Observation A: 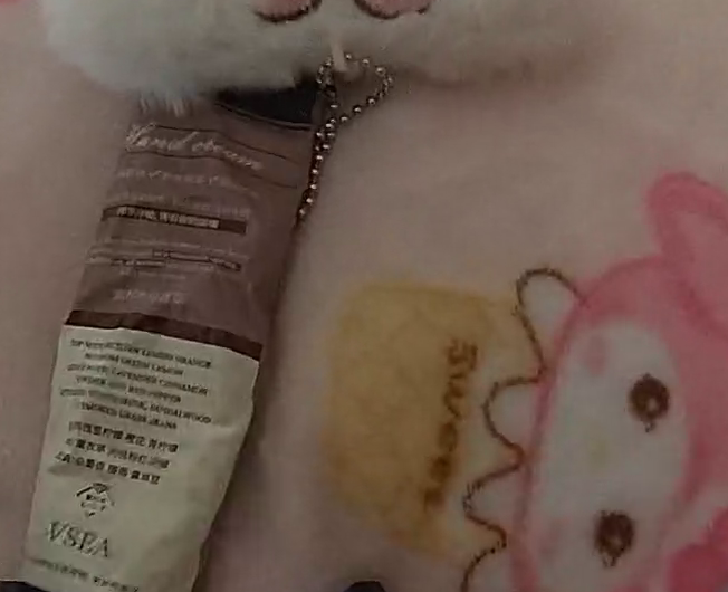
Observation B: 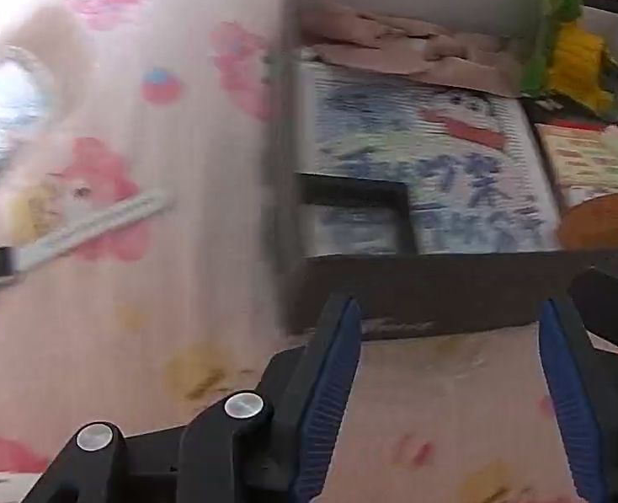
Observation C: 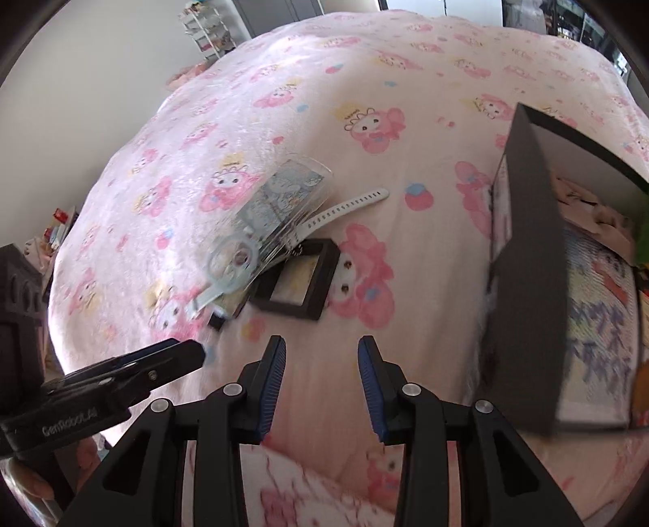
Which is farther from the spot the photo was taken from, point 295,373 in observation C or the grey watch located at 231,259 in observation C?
grey watch located at 231,259 in observation C
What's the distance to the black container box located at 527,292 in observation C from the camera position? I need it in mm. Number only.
103
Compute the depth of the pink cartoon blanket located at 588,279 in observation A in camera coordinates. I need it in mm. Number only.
106
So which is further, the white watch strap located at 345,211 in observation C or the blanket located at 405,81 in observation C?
blanket
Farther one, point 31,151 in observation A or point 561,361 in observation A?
point 31,151 in observation A
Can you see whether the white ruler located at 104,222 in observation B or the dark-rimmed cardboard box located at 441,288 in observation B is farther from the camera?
white ruler
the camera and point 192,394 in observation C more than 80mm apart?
Yes
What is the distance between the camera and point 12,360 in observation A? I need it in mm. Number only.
111
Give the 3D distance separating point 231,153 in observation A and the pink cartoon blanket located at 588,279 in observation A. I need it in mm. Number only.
61
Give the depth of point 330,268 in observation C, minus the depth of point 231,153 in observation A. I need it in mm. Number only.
93
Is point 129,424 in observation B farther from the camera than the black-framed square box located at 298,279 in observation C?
Yes
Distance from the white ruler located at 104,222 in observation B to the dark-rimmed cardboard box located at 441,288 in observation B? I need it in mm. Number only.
201
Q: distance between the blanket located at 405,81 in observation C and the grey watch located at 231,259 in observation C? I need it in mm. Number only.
360
